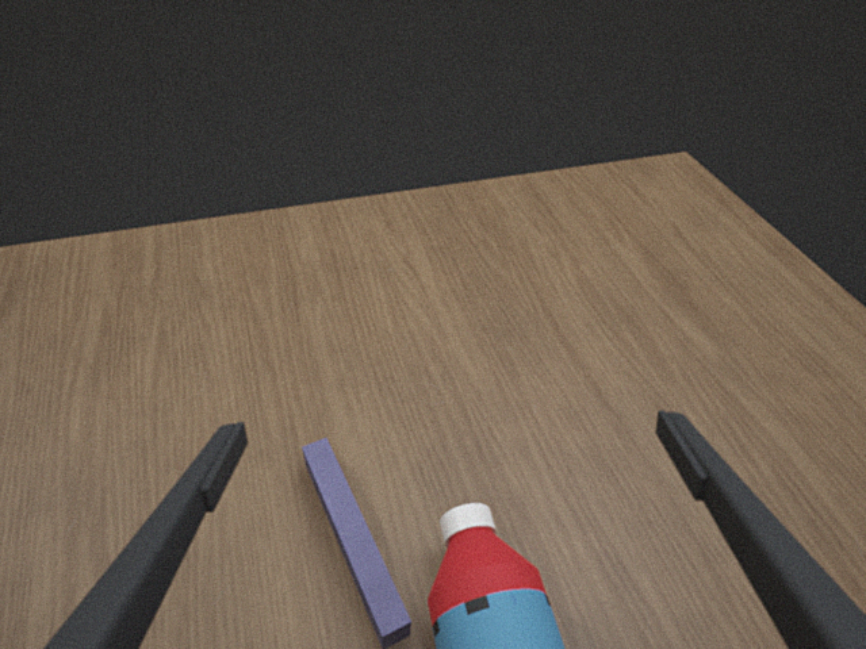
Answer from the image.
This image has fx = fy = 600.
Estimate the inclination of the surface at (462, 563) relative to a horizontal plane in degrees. Approx. 43°
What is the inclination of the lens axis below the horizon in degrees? Approx. 46°
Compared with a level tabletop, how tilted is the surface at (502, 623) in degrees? Approx. 4°
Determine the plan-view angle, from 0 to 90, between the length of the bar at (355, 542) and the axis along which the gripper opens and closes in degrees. Approx. 63°
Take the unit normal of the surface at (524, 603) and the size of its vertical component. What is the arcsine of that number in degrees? Approx. 68°
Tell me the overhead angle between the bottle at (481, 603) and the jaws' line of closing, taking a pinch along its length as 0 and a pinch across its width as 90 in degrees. Approx. 78°
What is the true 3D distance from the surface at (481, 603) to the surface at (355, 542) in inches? Approx. 3 inches
